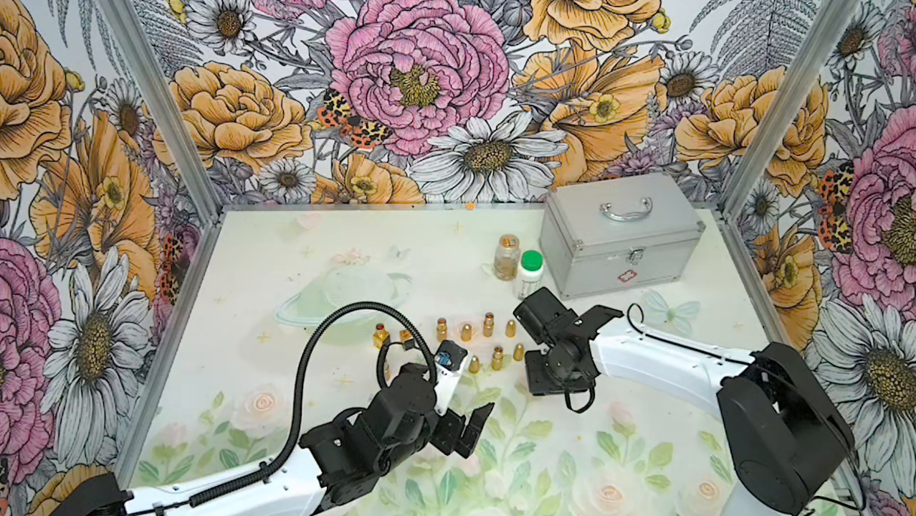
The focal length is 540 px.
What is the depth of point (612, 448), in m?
0.888
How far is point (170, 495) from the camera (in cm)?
47.5
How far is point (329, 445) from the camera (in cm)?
59.9
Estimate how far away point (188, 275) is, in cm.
118.4
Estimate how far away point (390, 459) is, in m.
0.631
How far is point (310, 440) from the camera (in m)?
0.592
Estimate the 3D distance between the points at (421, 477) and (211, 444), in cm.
35.3
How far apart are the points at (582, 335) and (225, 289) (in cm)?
75.8
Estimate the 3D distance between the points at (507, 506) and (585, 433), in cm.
17.9
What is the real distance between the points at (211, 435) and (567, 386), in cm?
58.9
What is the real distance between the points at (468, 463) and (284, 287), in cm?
51.0
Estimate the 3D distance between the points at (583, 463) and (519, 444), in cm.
10.6
